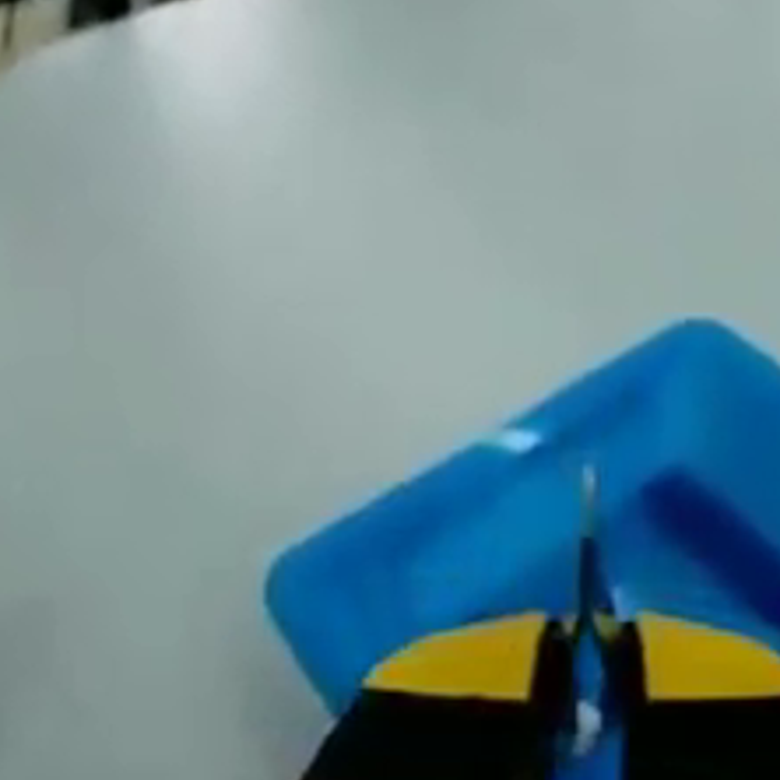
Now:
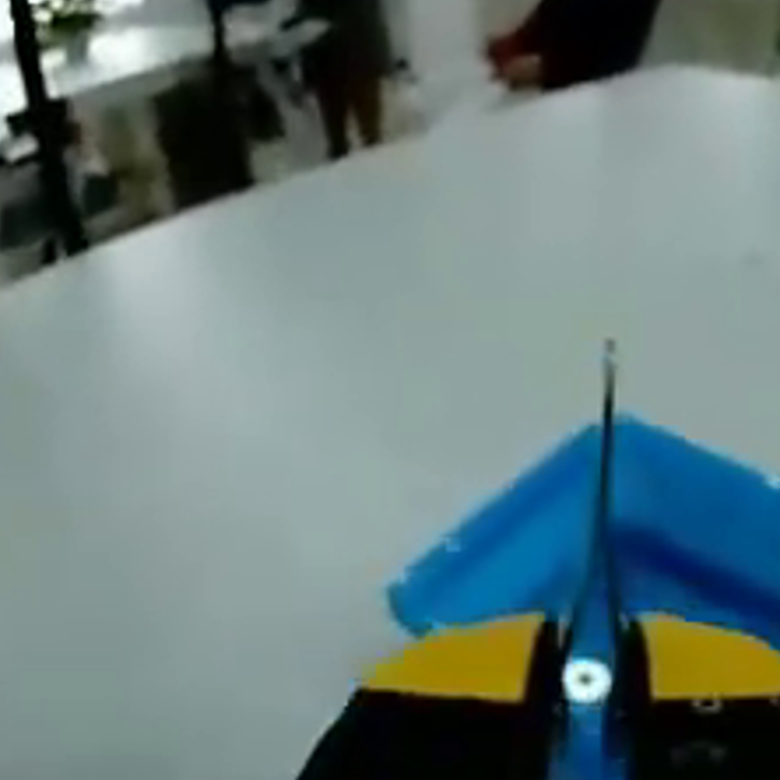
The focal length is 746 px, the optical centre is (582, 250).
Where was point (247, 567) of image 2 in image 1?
[168, 447]
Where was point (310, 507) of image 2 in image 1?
[271, 373]
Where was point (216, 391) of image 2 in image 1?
[200, 196]
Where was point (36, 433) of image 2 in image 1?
out of view
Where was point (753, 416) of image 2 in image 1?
out of view
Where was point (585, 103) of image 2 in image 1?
out of view
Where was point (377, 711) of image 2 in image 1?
on the gripper
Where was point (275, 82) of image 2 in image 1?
out of view
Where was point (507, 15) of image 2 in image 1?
out of view
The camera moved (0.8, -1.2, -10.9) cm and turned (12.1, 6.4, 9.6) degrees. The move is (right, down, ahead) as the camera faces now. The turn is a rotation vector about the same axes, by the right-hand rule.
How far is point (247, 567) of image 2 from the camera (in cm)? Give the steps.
Same point in image 1: (168, 447)
Lens distortion: too large to triangulate
Estimated depth ≈ 28.0 cm
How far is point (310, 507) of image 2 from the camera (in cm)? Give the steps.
Same point in image 1: (271, 373)
Lens distortion: too large to triangulate
Estimated depth ≈ 31.7 cm
